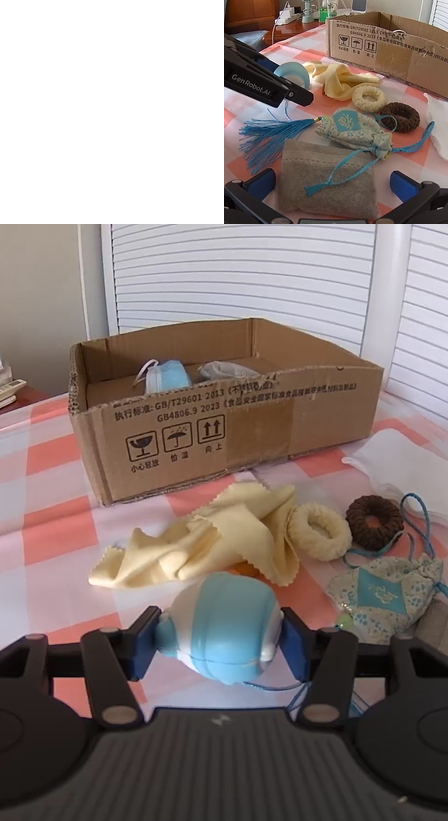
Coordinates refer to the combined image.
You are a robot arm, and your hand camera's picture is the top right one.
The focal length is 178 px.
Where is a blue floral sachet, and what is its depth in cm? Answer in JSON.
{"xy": [353, 131], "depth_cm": 16.7}
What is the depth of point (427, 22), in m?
0.793
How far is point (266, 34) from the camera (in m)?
0.642
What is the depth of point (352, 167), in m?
0.141
